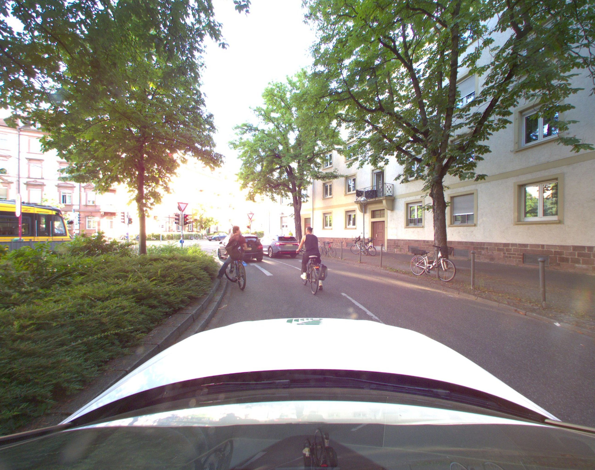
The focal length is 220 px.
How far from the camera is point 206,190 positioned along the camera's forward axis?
5544cm

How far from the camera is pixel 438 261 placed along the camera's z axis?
7.33 meters

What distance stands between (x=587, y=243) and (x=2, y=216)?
94.7 feet

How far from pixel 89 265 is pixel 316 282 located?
195 inches

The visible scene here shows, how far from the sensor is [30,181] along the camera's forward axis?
3244cm

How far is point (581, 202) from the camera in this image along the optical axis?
295 inches

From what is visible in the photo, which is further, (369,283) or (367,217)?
(367,217)

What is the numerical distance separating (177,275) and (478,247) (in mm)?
12778

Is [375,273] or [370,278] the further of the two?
[375,273]

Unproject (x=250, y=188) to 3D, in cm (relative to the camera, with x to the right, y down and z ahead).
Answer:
(-493, -433, 2158)

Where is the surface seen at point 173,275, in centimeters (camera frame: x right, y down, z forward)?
(-269, 86, 468)

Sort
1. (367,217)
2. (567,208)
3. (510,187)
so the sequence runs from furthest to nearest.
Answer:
(367,217) > (510,187) > (567,208)

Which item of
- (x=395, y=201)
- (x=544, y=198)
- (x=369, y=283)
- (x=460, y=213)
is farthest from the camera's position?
(x=395, y=201)

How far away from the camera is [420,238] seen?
46.0ft

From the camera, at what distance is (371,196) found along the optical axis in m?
16.7

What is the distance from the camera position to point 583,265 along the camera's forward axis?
24.4 ft

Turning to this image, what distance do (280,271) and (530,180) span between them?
35.0 feet

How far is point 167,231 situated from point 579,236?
52338 mm

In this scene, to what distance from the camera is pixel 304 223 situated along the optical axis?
25.7 m

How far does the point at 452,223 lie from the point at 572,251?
4773 millimetres

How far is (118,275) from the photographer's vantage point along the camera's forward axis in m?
4.35

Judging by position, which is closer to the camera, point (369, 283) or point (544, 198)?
point (369, 283)

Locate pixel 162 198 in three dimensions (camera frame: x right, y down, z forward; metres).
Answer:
(-6.32, -1.59, 10.13)
